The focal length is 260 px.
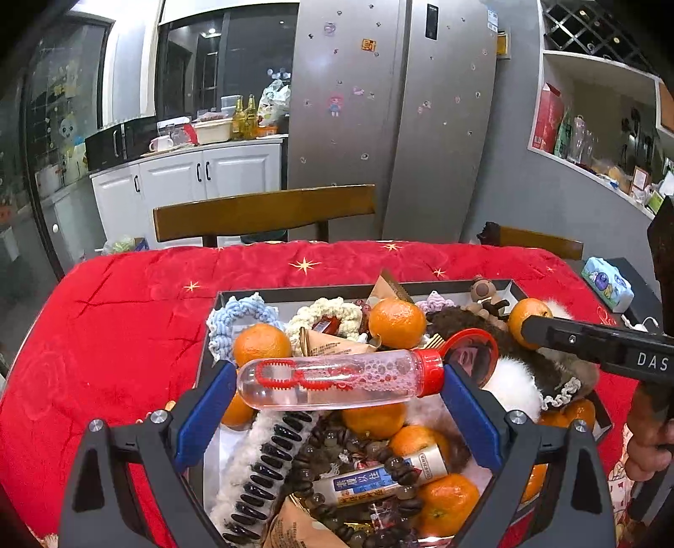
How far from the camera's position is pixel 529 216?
856 millimetres

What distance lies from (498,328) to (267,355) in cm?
16.3

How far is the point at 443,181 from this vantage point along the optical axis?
1084 millimetres

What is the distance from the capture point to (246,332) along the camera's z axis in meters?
0.169

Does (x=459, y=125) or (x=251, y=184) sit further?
(x=251, y=184)

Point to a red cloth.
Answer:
[105,316]

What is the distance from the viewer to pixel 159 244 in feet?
4.638

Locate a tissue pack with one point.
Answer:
(607, 283)

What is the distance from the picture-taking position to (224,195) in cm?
135.2

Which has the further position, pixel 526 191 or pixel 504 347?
pixel 526 191

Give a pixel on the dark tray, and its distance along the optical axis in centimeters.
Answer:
[295, 293], 21.9 centimeters

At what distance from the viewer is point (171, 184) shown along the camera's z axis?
121.9cm

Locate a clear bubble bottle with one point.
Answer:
[337,380]

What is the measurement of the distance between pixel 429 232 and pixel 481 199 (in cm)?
35.3

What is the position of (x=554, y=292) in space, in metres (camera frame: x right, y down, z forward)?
(0.366, 0.008, 0.315)

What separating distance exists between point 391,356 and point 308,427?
6.5 centimetres

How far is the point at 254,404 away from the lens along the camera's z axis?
0.338ft

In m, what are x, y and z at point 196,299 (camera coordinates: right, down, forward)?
(-0.152, 0.012, 0.253)

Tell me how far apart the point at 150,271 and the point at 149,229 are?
147.1cm

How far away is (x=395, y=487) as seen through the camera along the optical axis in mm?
100

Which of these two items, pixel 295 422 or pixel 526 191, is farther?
pixel 526 191
